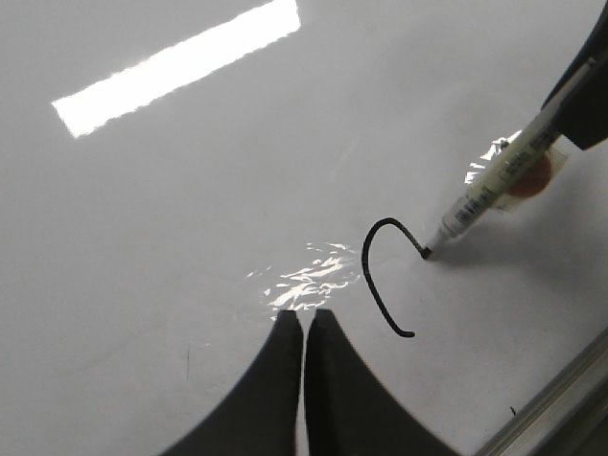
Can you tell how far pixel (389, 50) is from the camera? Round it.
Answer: 31 cm.
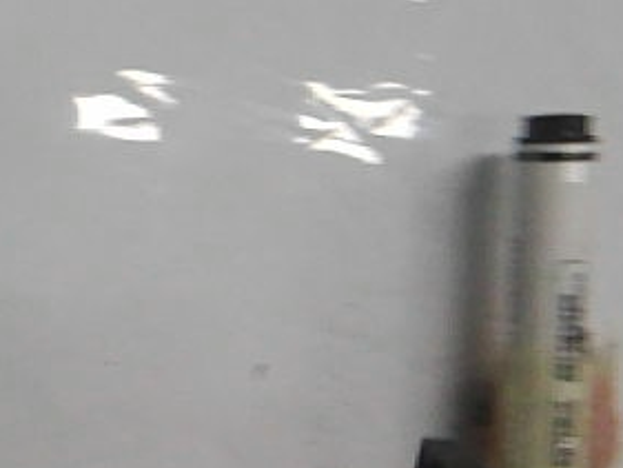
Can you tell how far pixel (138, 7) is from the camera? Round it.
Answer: 22 cm.
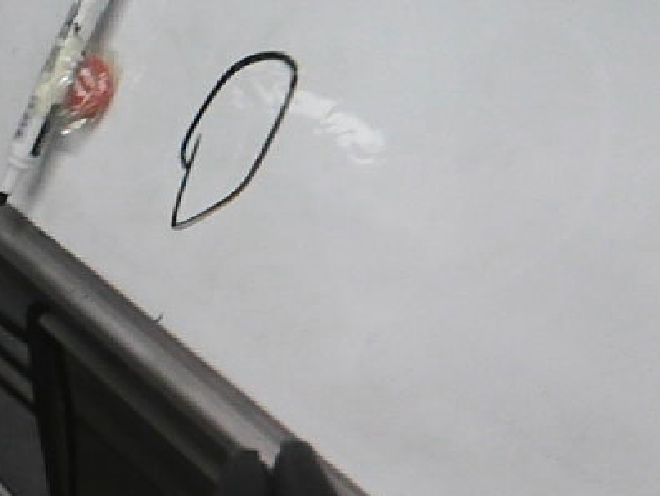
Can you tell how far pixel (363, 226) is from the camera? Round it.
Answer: 32 cm.
